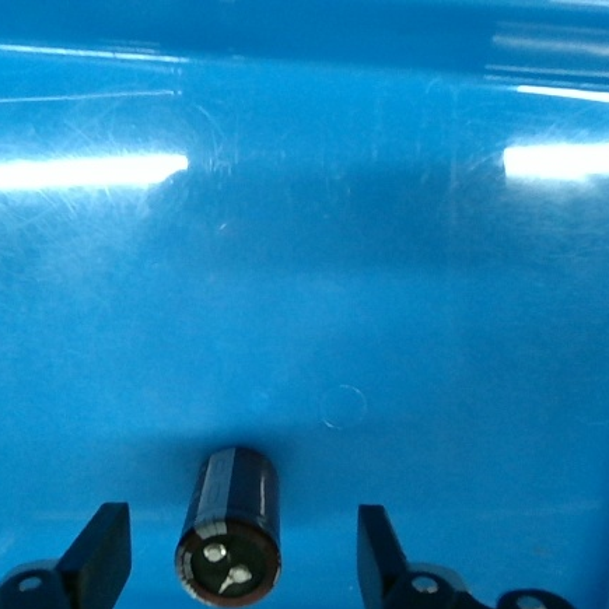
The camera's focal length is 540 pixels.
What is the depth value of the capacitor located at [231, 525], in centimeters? approx. 15.4 centimeters
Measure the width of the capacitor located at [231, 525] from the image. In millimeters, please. approx. 28 millimeters
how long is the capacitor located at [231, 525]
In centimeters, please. approx. 5.2 centimeters
